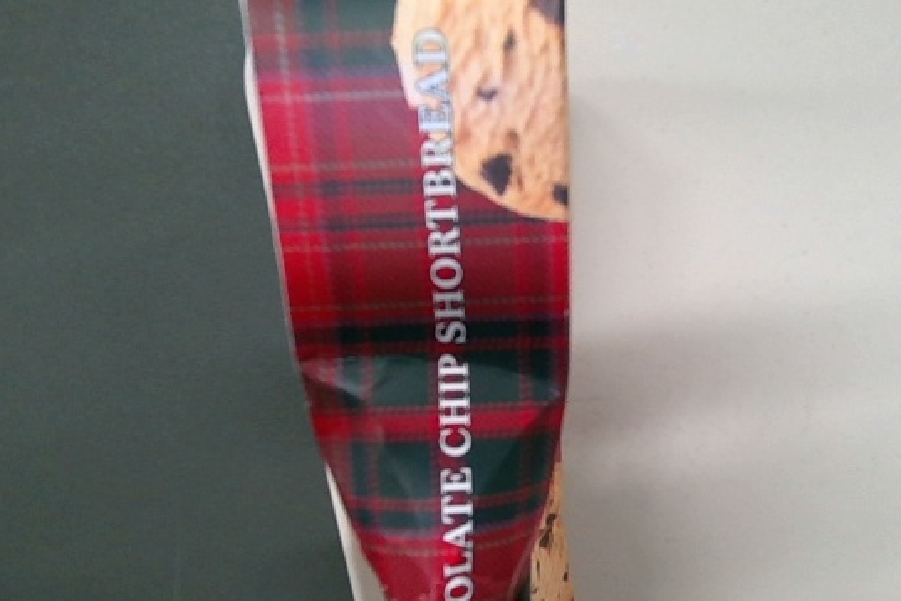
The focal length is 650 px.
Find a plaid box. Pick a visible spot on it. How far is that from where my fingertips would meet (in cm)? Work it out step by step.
Where the fingertips would meet: pixel (476, 570), depth ~ 16.3 cm
Plaid box: pixel (428, 321), depth ~ 8.7 cm
Forward = object depth - fingertip depth = 8.7 - 16.3 = -7.6 cm
Right of the fingertips ~ -0.1 cm
Down from the fingertips ~ -5.8 cm
Distance = sqrt(forward**2 + right**2 + down**2) = sqrt((-7.6)**2 + (-0.1)**2 + (-5.8)**2) = 9.6 cm
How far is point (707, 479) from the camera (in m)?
0.212
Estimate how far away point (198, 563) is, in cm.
22.3
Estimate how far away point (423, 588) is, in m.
0.092
